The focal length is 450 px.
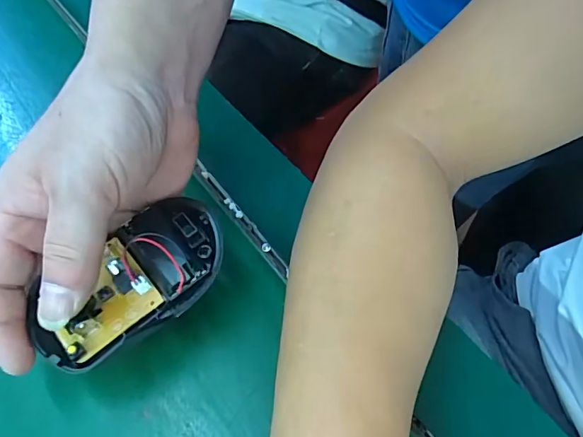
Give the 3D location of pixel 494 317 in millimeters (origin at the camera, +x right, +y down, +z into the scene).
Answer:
(189, 92, 415)

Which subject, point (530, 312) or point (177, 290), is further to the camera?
point (530, 312)

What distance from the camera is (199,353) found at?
0.779ft

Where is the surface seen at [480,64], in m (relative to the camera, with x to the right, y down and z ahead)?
(0.085, -0.069, 0.202)

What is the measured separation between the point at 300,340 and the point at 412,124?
0.382ft

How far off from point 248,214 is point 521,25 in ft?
0.59

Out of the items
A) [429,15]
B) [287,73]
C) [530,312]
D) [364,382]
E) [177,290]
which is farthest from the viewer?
[287,73]

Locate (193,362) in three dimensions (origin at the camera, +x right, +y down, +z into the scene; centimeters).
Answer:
(-5.2, 7.6, 23.6)

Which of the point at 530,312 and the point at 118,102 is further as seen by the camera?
the point at 530,312

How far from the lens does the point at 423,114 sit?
21.7 cm

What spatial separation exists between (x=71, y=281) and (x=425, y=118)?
6.89 inches

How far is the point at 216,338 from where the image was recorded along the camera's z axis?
242 millimetres

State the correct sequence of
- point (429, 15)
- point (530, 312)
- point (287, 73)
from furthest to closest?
point (287, 73) > point (530, 312) > point (429, 15)

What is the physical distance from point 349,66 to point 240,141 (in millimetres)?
416

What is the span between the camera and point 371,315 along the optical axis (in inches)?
7.44

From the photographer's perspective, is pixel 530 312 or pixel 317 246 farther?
pixel 530 312

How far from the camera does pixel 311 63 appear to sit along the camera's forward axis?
0.64m

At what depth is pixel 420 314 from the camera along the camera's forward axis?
198 millimetres

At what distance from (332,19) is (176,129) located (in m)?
0.50

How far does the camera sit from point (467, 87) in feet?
0.67

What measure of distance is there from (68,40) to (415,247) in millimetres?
359

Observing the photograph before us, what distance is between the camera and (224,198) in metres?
0.30

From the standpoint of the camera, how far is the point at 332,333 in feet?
0.61
